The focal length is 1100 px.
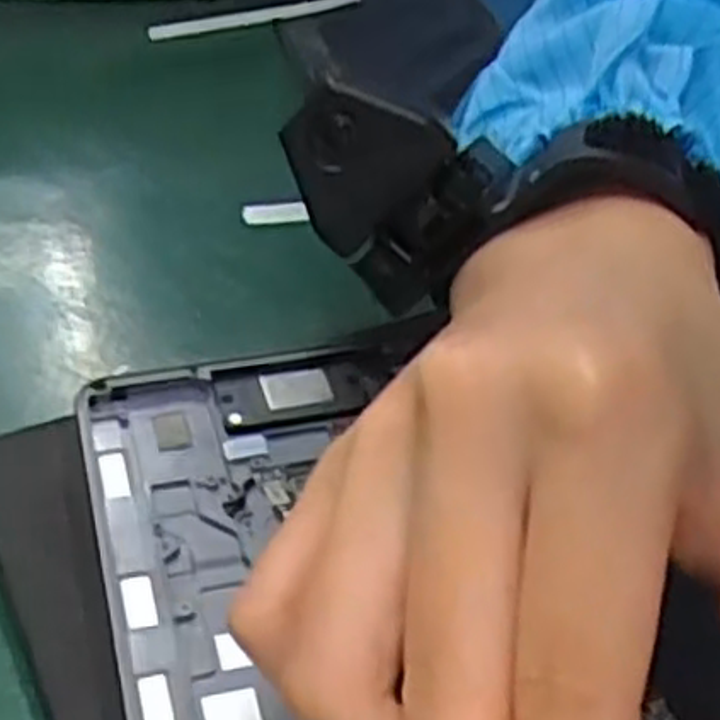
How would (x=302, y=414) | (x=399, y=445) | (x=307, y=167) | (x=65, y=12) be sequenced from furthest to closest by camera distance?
(x=65, y=12)
(x=302, y=414)
(x=307, y=167)
(x=399, y=445)

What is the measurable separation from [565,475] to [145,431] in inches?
5.21

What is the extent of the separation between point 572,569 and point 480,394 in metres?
0.03

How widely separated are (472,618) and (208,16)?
1.230 ft

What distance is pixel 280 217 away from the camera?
370mm

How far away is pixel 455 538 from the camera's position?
0.513ft

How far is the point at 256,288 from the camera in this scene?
338mm

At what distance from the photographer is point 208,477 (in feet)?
0.82

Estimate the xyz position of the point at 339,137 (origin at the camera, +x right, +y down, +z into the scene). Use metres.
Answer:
(-0.004, -0.044, 0.223)

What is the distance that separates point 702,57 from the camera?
0.917 feet

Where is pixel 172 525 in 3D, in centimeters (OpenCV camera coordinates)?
(-4.1, 3.6, 23.8)

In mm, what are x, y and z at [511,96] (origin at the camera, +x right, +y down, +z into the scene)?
(39, -68, 292)

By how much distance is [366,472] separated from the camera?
17.9cm

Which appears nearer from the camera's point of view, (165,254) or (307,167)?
(307,167)

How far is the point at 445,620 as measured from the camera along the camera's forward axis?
6.09 inches

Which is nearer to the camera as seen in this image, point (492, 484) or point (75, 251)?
point (492, 484)

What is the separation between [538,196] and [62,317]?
153mm

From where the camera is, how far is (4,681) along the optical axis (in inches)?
9.13

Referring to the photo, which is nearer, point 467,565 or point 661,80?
point 467,565

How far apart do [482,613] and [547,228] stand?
4.02 inches

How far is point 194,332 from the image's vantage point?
0.33 m

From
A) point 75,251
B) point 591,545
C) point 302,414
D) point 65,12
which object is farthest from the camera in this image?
point 65,12
